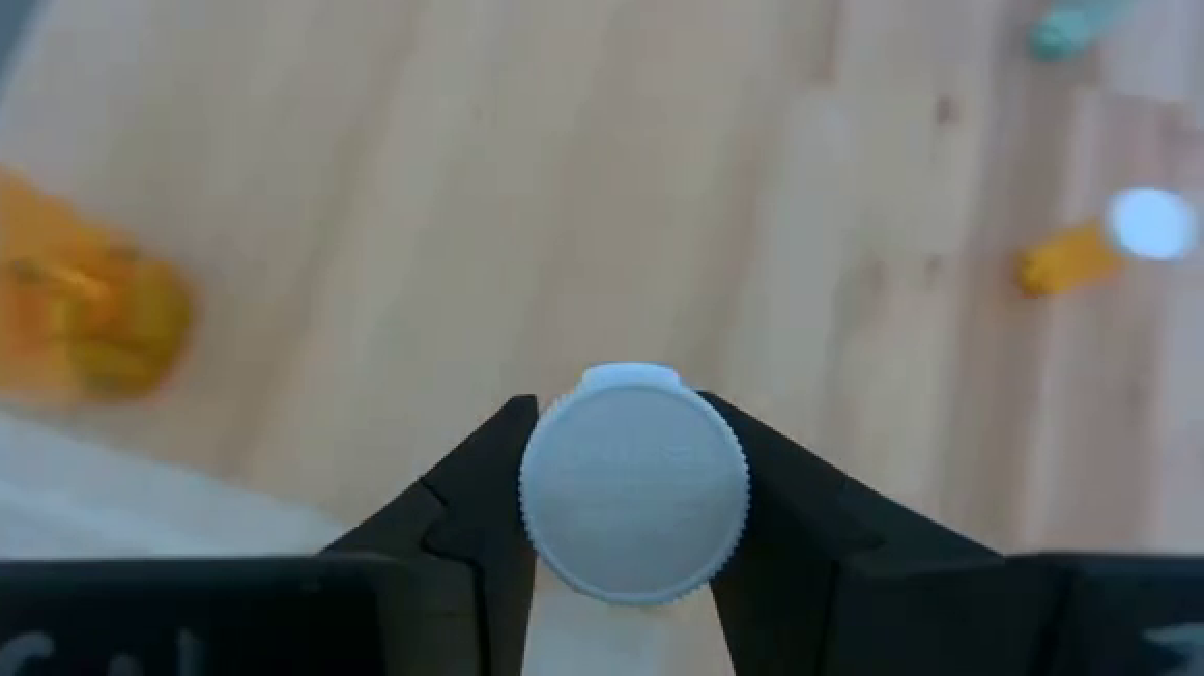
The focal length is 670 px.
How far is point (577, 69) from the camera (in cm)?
33.1
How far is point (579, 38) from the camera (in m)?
0.335
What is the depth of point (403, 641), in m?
0.040
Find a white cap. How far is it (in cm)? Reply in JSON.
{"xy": [635, 467], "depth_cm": 7.6}
